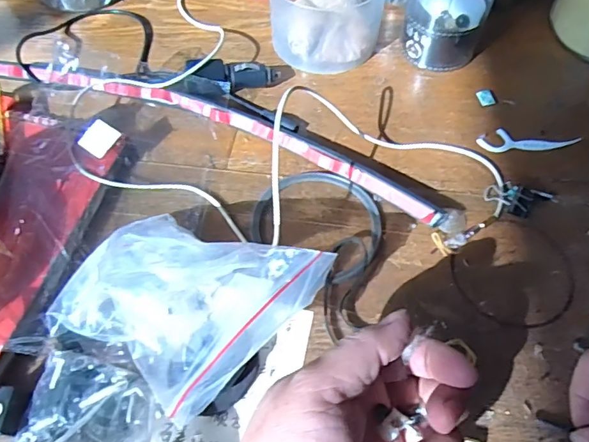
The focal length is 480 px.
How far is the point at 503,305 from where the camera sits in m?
0.29

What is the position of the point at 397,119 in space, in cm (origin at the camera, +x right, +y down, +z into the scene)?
(8.0, -8.0, 37.5)

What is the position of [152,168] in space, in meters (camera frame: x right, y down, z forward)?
(-0.105, -0.039, 0.349)

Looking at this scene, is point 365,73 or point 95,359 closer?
point 95,359

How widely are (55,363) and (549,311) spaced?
28.6cm

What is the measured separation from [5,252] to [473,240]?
0.29m

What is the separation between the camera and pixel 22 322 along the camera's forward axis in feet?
0.90

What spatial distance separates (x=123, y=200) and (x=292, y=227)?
0.396ft

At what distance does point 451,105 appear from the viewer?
1.254ft

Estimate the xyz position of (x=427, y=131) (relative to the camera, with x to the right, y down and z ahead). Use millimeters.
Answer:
(102, -69, 369)

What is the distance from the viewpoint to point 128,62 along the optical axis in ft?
1.34

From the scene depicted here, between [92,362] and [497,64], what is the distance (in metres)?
0.38

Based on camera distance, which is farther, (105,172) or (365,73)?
(365,73)

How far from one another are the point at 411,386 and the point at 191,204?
190 millimetres

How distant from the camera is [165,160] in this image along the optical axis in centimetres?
35.4

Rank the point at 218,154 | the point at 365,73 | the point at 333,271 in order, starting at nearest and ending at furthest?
1. the point at 333,271
2. the point at 218,154
3. the point at 365,73

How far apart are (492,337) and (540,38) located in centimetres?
28.7

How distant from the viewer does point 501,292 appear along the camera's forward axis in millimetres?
298

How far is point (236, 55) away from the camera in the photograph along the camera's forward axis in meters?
0.42

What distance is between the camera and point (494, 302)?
0.29 m

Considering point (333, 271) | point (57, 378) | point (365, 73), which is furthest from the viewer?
point (365, 73)

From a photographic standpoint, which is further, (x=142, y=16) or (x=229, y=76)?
(x=142, y=16)

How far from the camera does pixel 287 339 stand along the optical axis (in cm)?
28.3
